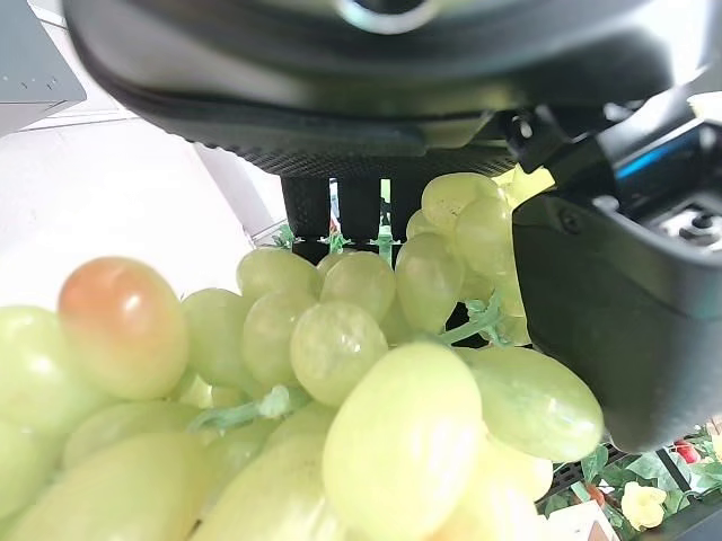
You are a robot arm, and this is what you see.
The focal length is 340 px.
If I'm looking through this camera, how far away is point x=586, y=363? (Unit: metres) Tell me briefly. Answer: Measured from the camera, point x=586, y=363 is 0.073 m away.
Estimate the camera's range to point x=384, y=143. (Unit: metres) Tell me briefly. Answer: In this image, the depth of point x=384, y=143 is roughly 0.060 m.
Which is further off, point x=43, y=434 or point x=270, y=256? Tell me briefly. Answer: Comparing how far point x=43, y=434 and point x=270, y=256 are from the camera, the farther is point x=270, y=256.
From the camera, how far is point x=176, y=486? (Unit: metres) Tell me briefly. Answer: From the viewpoint of this photo, point x=176, y=486 is 0.062 m away.
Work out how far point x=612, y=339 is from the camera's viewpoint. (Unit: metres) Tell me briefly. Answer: Looking through the camera, point x=612, y=339 is about 0.064 m away.
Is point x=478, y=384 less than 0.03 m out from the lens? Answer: no
